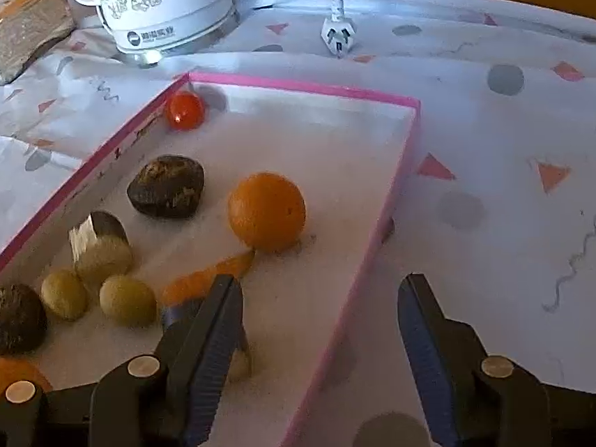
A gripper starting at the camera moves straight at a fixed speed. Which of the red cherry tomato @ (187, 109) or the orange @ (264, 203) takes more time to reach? the red cherry tomato
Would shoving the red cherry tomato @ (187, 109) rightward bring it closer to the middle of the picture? yes
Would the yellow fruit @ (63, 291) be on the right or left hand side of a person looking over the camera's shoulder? left
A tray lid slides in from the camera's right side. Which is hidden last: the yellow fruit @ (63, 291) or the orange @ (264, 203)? the yellow fruit
